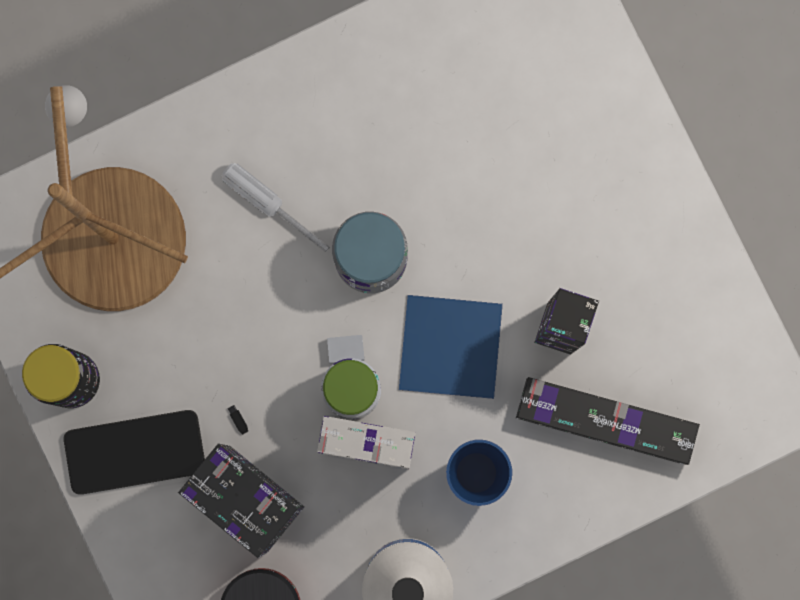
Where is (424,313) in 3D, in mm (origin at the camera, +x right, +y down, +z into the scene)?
(26, 15, 2411)

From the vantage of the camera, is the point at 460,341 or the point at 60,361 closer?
the point at 60,361

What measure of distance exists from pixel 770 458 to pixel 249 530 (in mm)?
575

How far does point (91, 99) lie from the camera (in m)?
3.09

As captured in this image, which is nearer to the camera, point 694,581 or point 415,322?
point 415,322

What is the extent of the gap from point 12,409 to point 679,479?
3.472ft

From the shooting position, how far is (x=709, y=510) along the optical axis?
3.05 meters

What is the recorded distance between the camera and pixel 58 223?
7.904ft

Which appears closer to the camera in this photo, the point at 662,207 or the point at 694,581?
the point at 662,207

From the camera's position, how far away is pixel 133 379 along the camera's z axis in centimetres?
241.0

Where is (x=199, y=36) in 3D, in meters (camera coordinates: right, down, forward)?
(-0.277, -0.364, 3.100)

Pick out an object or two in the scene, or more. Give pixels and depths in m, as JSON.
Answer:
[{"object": "jar", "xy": [60, 376], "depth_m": 2.258}, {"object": "tile", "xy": [450, 346], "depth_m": 2.408}]

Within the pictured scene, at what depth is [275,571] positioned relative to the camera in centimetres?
237.4

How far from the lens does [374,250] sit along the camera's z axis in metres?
2.31

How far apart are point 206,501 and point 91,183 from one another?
0.40m

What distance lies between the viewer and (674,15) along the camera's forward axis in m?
3.10

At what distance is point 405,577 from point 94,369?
465mm

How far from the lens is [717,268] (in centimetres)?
241.9
